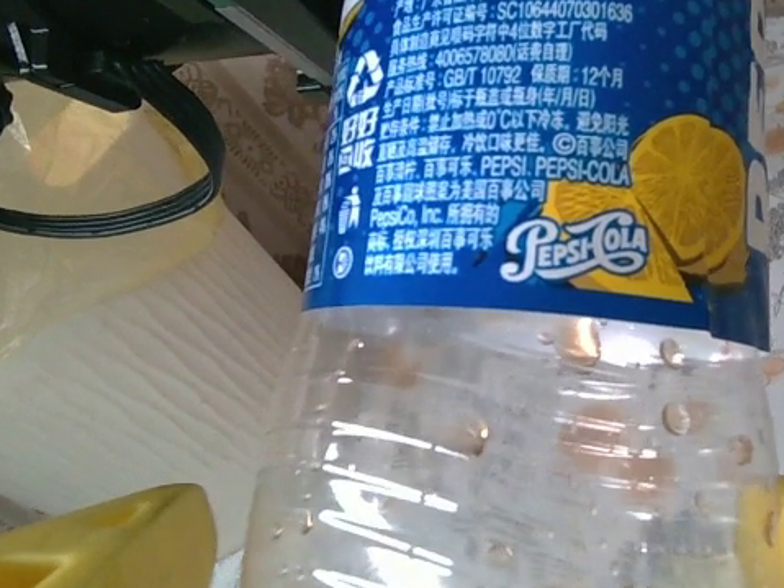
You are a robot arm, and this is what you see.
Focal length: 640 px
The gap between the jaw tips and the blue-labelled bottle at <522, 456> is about 3 cm.
